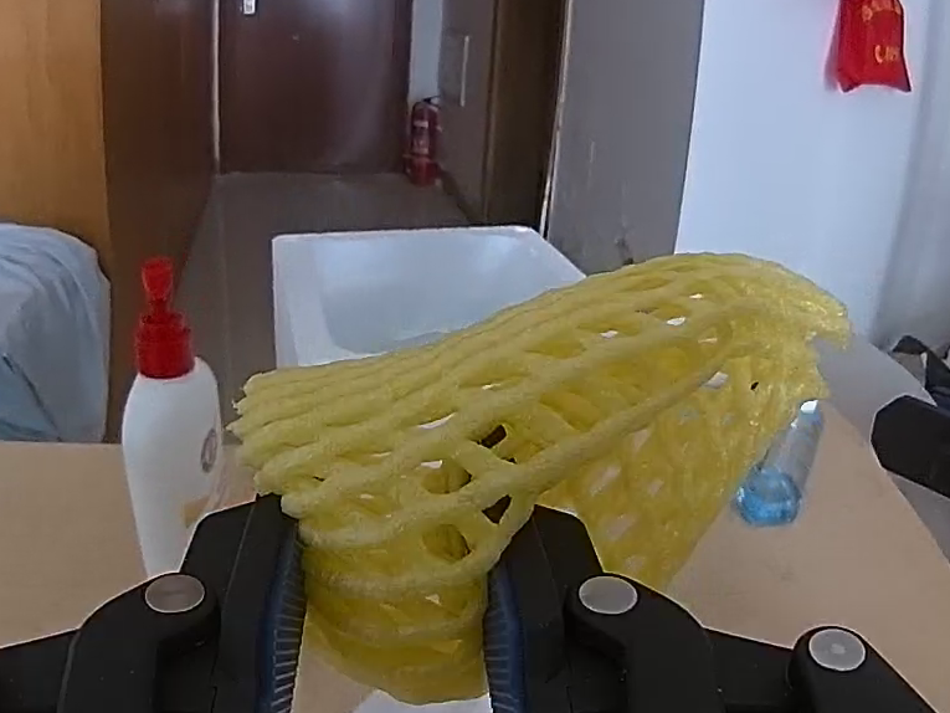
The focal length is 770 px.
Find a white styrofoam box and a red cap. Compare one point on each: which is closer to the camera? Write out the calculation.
White styrofoam box: at (405, 286), depth: about 48.7 cm
Red cap: at (164, 353), depth: about 33.8 cm
Compare the depths: 33.8 < 48.7
Closer to the camera: red cap
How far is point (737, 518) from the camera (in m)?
0.46
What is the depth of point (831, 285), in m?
1.77
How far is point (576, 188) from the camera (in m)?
2.24
